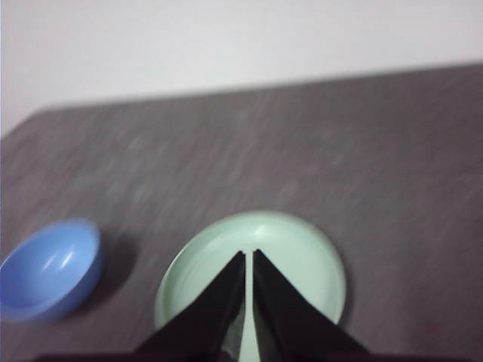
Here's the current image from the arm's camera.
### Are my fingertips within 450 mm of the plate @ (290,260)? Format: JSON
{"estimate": true}

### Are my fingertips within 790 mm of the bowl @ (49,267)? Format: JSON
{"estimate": true}

